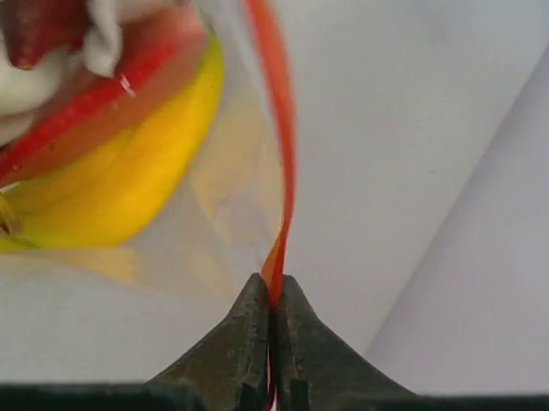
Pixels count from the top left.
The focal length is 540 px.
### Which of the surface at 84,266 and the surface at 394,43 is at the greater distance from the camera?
The surface at 394,43.

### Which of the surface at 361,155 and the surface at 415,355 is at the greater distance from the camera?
The surface at 415,355.

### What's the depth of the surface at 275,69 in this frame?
16.3 inches.

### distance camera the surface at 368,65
18.3 inches.

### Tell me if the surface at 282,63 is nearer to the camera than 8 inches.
No.

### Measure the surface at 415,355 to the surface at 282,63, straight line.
14.5 inches.

